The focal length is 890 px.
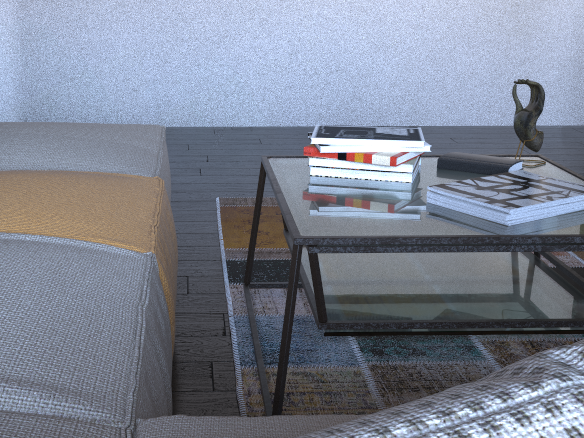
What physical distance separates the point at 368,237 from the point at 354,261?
21.6 inches

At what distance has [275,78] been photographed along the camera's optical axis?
518cm

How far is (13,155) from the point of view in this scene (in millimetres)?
2454

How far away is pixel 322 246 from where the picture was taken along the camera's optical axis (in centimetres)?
169

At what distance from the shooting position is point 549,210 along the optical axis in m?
1.84

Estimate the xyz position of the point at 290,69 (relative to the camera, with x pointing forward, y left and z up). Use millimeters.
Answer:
(5180, 9, 877)

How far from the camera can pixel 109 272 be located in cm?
153

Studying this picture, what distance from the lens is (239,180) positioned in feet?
12.7

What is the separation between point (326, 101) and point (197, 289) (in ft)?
9.48

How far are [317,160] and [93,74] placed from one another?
3215 mm

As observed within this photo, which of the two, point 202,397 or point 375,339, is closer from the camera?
point 202,397

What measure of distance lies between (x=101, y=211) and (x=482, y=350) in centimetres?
97

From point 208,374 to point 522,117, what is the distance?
40.5 inches

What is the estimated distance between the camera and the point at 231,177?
12.9ft

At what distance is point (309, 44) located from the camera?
5153mm

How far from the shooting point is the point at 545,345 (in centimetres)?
223

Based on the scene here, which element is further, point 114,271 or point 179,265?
point 179,265

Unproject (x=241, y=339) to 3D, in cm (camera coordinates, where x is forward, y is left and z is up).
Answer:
(220, 13, -30)

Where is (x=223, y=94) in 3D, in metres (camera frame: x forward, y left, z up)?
(5.17, 0.40, 0.73)

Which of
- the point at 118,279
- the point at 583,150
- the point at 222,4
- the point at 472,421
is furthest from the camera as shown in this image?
the point at 222,4

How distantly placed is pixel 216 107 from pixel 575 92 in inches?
84.1

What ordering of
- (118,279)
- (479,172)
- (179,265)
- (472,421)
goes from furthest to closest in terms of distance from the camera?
1. (179,265)
2. (479,172)
3. (118,279)
4. (472,421)

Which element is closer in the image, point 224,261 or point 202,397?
point 202,397
